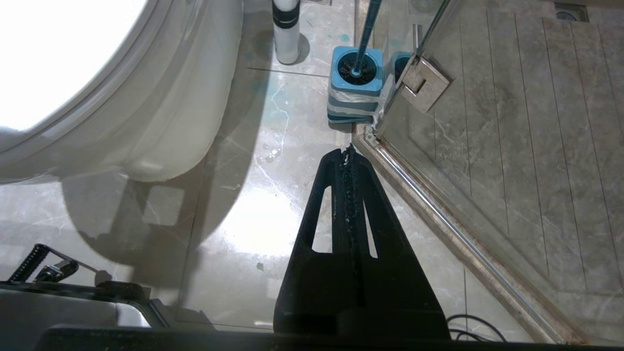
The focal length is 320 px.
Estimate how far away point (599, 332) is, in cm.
56.6
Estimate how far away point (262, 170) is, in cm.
71.1
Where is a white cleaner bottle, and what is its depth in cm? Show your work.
Location: (289, 26)
Edge pixels: (274, 32), (299, 32)
Size in pixels = 299 - 274 = 25 px
True size ≈ 5.6 cm
Distance from the camera = focal length * true size / size in pixels = 320 * 5.6 / 25 = 71.7 cm
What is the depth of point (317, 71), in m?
0.81
